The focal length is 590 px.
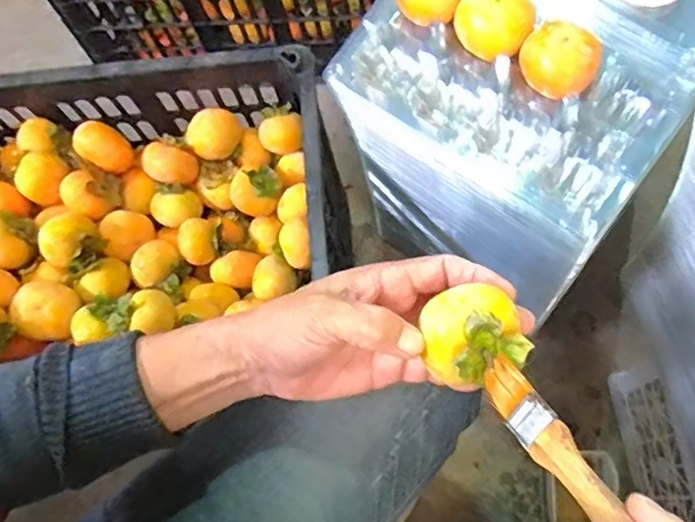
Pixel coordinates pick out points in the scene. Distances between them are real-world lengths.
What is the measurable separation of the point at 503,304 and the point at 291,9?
2.248ft

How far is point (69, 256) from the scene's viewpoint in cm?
62.6

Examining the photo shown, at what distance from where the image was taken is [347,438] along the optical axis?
0.377 metres

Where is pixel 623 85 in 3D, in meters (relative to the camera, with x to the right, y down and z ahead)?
(0.216, -0.136, 0.444)

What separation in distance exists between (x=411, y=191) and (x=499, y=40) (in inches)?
8.19

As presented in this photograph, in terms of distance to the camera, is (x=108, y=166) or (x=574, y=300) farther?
(x=574, y=300)

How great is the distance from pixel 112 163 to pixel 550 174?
0.466 m

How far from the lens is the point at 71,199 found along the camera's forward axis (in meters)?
0.663

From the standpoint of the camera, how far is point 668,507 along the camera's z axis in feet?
1.967

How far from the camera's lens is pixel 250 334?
320 mm

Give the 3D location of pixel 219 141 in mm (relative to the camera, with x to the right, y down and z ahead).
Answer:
(-137, -129, 686)

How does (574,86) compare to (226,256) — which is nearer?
(574,86)

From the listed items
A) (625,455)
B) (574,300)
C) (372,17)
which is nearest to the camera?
(372,17)

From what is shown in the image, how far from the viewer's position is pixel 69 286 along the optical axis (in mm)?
629

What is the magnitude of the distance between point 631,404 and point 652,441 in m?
0.060

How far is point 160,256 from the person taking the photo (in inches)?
25.52

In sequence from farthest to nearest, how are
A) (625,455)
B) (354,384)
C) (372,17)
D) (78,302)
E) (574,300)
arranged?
(574,300), (625,455), (78,302), (372,17), (354,384)

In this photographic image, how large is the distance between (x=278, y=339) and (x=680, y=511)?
517 millimetres

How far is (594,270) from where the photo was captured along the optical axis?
2.520ft

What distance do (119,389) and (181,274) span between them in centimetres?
34.1

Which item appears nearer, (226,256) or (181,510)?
(181,510)

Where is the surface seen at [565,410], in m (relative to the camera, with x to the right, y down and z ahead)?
(0.290, 0.199, 0.734)

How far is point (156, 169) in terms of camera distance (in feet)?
2.231
